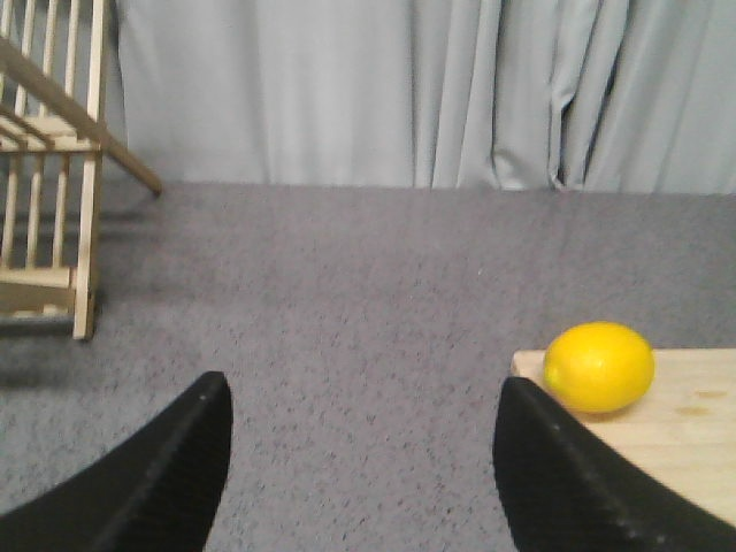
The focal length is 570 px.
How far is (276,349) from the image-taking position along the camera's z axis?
513mm

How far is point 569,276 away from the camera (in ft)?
2.04

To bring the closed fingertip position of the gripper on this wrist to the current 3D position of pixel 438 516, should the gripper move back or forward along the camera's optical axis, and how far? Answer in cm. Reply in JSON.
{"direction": "forward", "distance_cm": 27.3}

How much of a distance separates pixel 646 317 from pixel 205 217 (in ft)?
1.64

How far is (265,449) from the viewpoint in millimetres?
428

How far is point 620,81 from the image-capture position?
70.0 cm

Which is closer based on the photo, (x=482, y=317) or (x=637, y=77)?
(x=482, y=317)

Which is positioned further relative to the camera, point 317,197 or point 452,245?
point 317,197

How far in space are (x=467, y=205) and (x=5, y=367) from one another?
1.741 ft

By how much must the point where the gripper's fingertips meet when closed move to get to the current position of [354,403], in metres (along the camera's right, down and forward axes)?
(-0.011, 0.090, 0.350)

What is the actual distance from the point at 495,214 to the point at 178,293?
0.39 metres

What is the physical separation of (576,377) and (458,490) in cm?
11.7

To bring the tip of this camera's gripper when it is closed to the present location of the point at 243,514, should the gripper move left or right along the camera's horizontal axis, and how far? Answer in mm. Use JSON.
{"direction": "left", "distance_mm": 84}

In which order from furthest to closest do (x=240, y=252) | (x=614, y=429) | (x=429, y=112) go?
(x=429, y=112) → (x=240, y=252) → (x=614, y=429)

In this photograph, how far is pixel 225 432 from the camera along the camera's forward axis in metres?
0.11

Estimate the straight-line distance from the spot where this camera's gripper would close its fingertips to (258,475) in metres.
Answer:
0.33

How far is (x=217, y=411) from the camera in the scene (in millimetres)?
101

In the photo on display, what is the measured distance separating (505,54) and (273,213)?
0.34 meters

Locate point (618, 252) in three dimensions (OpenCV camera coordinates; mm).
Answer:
(290, -1, 664)

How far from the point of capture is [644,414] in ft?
1.46

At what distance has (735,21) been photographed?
698 mm

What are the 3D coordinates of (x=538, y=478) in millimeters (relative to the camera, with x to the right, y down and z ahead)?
(28, 37, 94)

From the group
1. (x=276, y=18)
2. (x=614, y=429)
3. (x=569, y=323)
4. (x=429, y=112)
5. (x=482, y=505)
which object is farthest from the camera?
(x=429, y=112)

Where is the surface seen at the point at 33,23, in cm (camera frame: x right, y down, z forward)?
(-33.7, -23.1, 57.6)

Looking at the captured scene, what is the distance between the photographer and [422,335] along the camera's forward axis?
535mm

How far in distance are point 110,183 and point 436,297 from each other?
46.2 cm
